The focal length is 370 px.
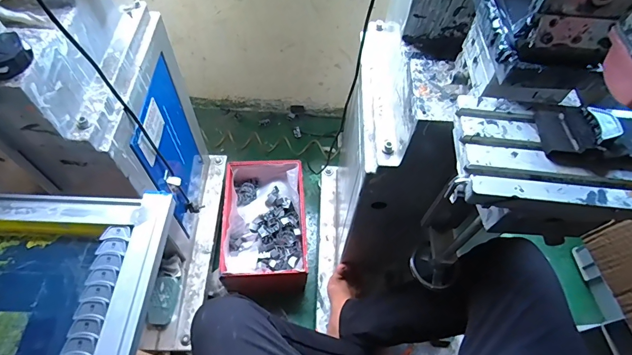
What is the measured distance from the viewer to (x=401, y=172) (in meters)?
0.593

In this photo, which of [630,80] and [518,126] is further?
[518,126]

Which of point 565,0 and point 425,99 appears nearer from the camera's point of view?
point 565,0

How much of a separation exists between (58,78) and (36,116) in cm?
7.2

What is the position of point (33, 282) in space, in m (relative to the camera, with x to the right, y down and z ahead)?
(-0.355, 0.132, 0.469)

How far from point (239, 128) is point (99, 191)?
777mm

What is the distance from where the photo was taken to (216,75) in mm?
1357

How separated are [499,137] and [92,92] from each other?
607 mm

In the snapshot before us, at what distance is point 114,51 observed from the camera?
66.4 centimetres

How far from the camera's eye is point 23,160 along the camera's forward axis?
23.57 inches

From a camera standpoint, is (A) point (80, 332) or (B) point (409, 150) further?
(B) point (409, 150)

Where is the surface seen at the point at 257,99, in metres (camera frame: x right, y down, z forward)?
(-0.231, -0.310, 1.462)

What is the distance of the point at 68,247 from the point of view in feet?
1.633

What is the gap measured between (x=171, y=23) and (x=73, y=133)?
2.410 ft

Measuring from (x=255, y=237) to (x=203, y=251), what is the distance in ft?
0.507

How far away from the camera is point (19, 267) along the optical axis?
47.9 centimetres

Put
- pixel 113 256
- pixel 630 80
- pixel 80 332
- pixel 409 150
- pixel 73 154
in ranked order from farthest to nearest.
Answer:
pixel 73 154
pixel 409 150
pixel 113 256
pixel 80 332
pixel 630 80

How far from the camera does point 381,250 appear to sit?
985mm

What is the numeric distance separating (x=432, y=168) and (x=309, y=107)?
965mm

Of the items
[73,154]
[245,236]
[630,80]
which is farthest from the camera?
[245,236]

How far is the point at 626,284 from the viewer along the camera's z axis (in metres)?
0.511

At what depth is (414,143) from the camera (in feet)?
1.712

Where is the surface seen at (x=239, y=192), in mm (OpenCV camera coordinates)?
(-254, 50, 1231)
